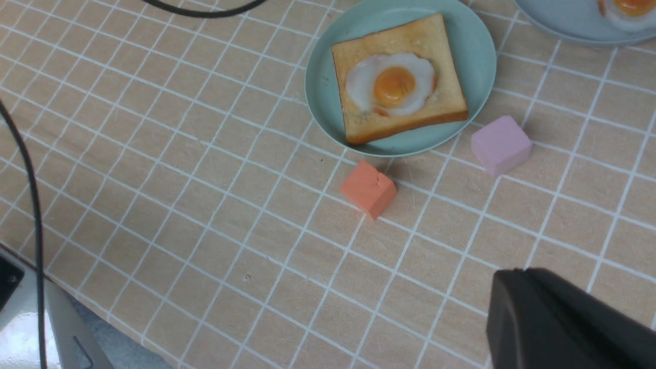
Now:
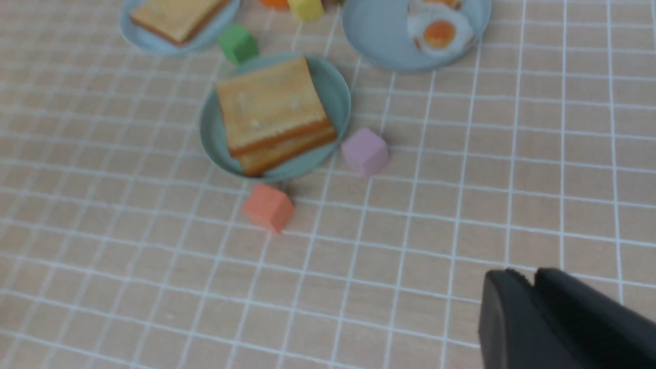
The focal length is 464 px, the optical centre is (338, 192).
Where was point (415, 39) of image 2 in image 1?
[599, 1]
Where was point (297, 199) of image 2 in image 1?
[402, 182]
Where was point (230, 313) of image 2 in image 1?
[306, 296]
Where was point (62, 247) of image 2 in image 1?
[148, 175]
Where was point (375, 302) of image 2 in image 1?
[473, 332]
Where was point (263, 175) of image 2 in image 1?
[368, 145]
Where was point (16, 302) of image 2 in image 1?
[99, 222]
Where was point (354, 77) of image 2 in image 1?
[504, 37]
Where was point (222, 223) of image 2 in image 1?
[313, 190]
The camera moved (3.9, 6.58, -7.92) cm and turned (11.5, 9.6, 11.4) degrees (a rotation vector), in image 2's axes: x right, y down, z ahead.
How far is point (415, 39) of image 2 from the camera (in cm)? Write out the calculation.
Same point in image 1: (599, 1)
Lens distortion: small
With the camera's turn undone = (599, 1) rotated by (-11.5, -9.6, -11.4) degrees = (464, 78)
Disparity in x = 464 - 415 = 49 px
Pixels from centre = 464 - 338 = 126 px
Depth = (focal length · move right - pixels from centre · move ahead) / disparity = (464 · 3.9 - 126 · (-7.92)) / 49 = (1809.6 - (-997.92)) / 49 = 2807.52 / 49 = 57.3 cm
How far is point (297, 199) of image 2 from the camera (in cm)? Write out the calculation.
Same point in image 1: (402, 182)
Lens distortion: small
With the camera's turn undone = (402, 182) rotated by (-11.5, -9.6, -11.4) degrees = (331, 270)
Disparity in y = 270 - 199 = 71 px
Pixels from centre = 270 - 192 = 78 px
Depth = (focal length · move down - pixels from centre · move ahead) / disparity = (464 · 6.58 - 78 · (-7.92)) / 71 = (3053.12 - (-617.76)) / 71 = 3670.88 / 71 = 51.7 cm
